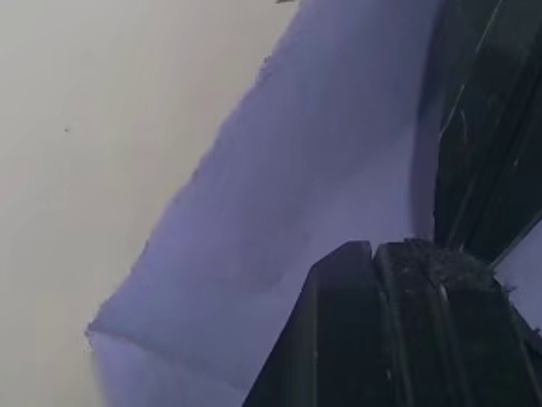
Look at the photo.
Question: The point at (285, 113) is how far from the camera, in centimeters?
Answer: Estimated at 12 centimeters.

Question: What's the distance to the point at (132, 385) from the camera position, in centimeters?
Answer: Looks like 10 centimeters.

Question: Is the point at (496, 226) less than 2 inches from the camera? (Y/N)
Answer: N

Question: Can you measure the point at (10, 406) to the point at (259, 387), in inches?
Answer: Best guess: 2 inches.

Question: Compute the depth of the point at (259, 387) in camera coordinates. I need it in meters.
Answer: The camera is 0.07 meters from the point at (259, 387).

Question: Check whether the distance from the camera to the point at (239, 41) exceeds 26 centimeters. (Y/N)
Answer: N

